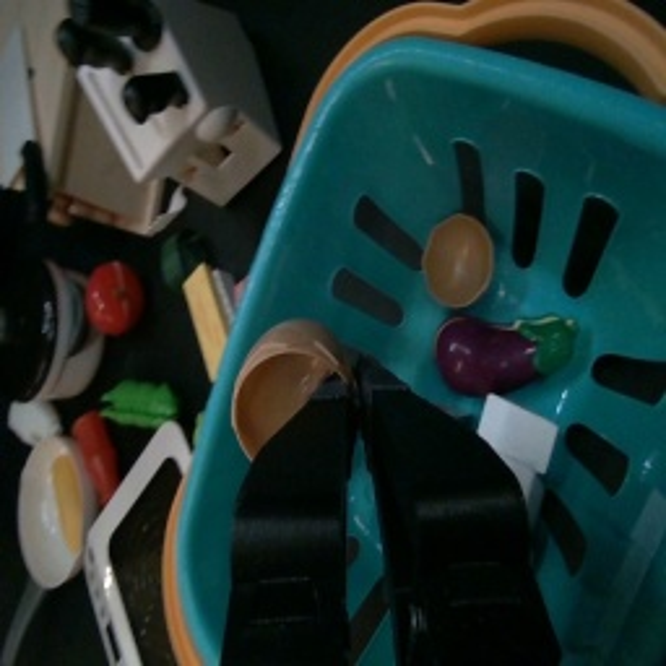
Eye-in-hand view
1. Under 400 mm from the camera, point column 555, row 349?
yes
